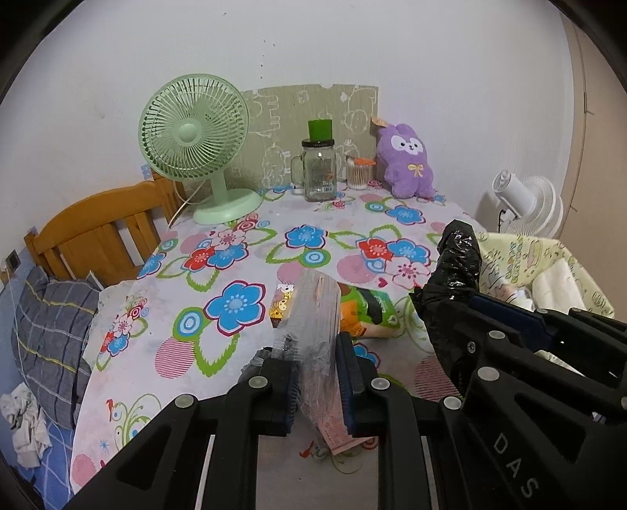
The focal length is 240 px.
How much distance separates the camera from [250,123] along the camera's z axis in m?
0.511

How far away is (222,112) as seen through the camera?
0.319m

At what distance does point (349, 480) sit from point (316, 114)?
0.688 meters

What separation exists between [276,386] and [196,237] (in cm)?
44.4

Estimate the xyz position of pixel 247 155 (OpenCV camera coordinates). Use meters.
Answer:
(-0.180, -0.313, 0.564)

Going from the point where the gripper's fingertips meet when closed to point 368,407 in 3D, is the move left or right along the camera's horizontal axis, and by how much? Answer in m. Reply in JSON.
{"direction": "right", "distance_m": 0.017}

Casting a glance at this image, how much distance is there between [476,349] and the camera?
8.5 centimetres

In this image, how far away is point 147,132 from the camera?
30.1 centimetres

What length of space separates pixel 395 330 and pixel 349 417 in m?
0.180

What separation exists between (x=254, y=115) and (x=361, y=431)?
0.651 m

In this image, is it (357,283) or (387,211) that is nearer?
(357,283)

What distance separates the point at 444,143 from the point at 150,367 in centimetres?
86.4

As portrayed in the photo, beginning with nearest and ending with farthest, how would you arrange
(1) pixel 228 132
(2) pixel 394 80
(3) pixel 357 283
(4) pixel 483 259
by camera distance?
(4) pixel 483 259 < (3) pixel 357 283 < (1) pixel 228 132 < (2) pixel 394 80

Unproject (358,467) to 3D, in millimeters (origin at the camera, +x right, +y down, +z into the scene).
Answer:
(34, 154, 146)

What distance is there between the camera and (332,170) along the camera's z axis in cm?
49.2

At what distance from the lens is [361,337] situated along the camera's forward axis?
0.808ft

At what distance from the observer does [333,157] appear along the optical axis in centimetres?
48.0

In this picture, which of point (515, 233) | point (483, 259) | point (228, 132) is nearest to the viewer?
point (483, 259)

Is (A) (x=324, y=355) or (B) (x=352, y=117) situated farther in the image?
(B) (x=352, y=117)

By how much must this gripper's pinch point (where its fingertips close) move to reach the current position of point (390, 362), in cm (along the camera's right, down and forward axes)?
(7.4, 5.3, 9.2)

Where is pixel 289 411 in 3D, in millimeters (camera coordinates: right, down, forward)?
(-9, 45, 69)

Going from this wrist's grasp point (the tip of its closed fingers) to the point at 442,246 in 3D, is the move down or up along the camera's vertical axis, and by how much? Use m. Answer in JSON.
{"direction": "up", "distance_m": 0.052}

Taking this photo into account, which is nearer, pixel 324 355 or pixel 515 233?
pixel 324 355

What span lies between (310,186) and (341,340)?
456mm

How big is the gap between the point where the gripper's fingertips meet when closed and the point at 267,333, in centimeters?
14.3

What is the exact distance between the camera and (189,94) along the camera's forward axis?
0.278m

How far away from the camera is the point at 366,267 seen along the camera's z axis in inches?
13.35
